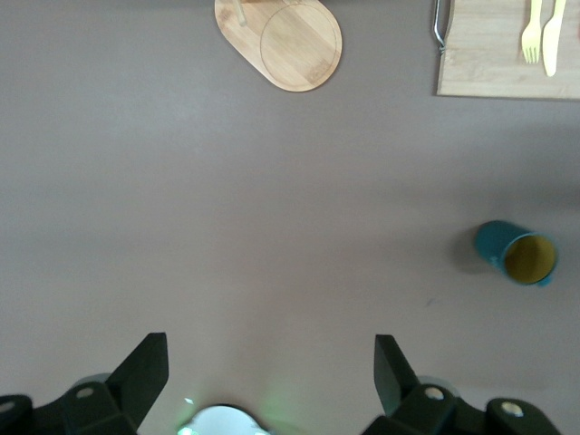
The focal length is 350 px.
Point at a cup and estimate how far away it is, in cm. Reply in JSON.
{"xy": [522, 253], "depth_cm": 58.0}
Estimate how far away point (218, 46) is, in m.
0.566
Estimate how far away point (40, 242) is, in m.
0.663
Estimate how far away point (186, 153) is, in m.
0.608
